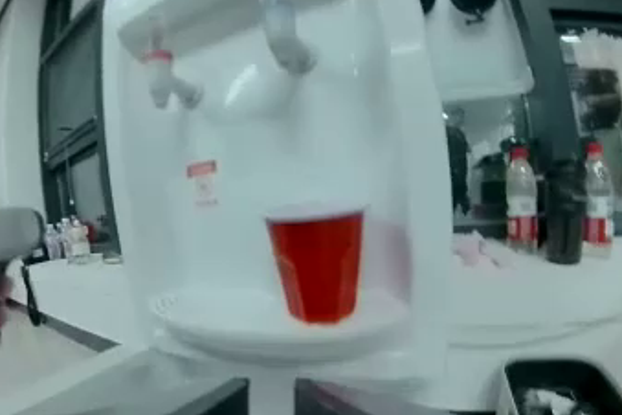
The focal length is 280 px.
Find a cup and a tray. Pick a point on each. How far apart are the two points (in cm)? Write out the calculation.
Cup: at (318, 265), depth ≈ 15.9 cm
Tray: at (215, 327), depth ≈ 19.7 cm
Offset across the image ≈ 8.5 cm
Depth offset = 19.7 - 15.9 = 3.8 cm
Distance = √(offset across the image² + depth offset²) = √(8.5² + 3.8²) = 9.3 cm
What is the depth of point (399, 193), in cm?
17.6
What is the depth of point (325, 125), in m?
0.20
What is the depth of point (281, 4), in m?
0.15
